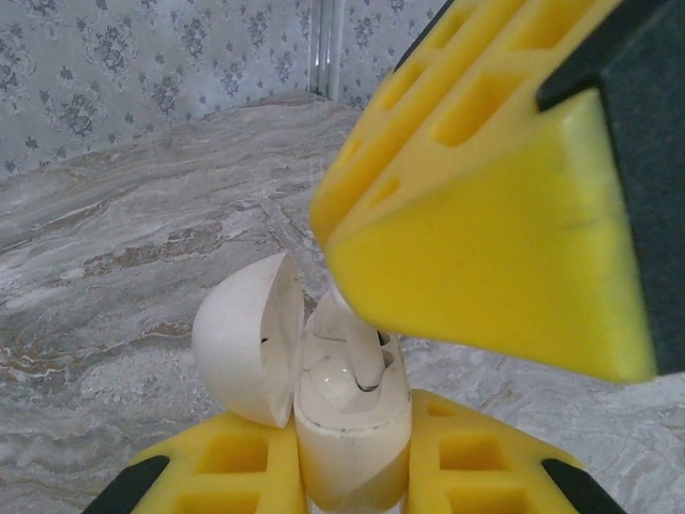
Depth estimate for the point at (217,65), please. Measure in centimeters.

61 centimeters

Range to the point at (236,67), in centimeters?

64 centimeters

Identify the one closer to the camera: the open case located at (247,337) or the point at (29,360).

The open case located at (247,337)

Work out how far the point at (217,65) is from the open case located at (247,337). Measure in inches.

25 inches

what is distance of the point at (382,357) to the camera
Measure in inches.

3 inches

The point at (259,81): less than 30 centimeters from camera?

No

